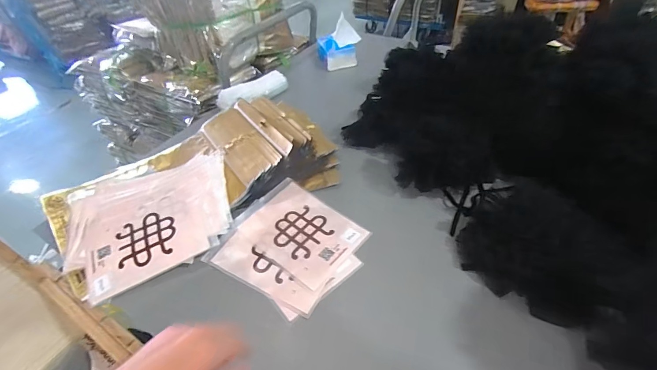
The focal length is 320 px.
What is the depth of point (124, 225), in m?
0.605
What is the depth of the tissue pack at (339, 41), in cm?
106.5
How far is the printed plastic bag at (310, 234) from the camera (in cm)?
60.2
